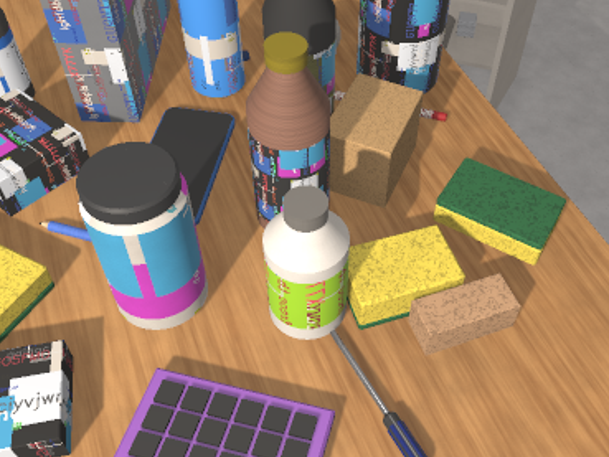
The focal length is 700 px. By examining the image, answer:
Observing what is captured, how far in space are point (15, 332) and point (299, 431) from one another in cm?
23.0

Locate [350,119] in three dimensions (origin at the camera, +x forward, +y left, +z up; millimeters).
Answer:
(590, -40, 92)

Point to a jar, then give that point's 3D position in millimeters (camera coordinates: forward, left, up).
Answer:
(144,233), at (451, 99, -3)

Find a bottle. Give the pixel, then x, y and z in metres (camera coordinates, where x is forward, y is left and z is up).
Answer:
(287, 126), at (0.500, 0.011, 0.073)

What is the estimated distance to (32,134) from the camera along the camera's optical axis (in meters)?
0.622

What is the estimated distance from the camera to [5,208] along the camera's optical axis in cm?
61.0

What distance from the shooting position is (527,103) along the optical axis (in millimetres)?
1828

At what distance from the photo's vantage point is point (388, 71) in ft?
2.225

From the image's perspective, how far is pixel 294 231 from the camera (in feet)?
1.516

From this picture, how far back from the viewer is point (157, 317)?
52.3 cm

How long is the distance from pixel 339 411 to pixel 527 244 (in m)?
0.205

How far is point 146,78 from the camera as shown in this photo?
710mm

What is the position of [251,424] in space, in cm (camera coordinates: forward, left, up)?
(47.5, 3.4, -13.1)

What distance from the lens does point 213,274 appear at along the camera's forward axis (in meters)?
0.574
